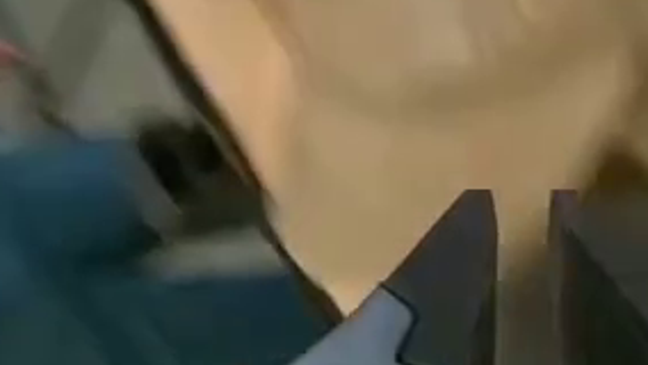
Q1. What's the depth of the spot at pixel (x=409, y=277) in this frame?
A1. 7.7 cm.

Q2. So how far away from us is the spot at pixel (x=432, y=334) in this picture?
A2. 6.5 cm.

Q3. Is the spot at pixel (x=610, y=363) nearer than 3 cm to the camera or not?
A3. No.

Q4. Check whether the distance from the camera to the spot at pixel (x=441, y=315) is below 14 cm.
A4. Yes.

Q5. Compute the depth of the spot at pixel (x=475, y=322) in camera coordinates.
A5. 6.7 cm.

